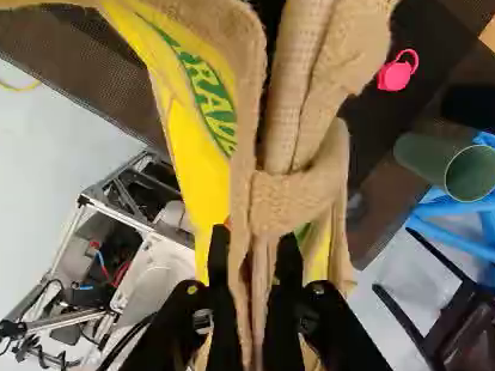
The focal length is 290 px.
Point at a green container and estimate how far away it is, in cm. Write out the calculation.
Location: (464, 168)
Opposite edges: (441, 188), (452, 140)
Size in the image = √((452 - 441)² + (188 - 140)²) = 49 px
True size ≈ 7.7 cm
Distance from the camera = focal length × true size / size in the image = 290 × 7.7 / 49 = 45.6 cm
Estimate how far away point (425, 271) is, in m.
1.402
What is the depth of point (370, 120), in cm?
56.9
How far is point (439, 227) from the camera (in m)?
1.205
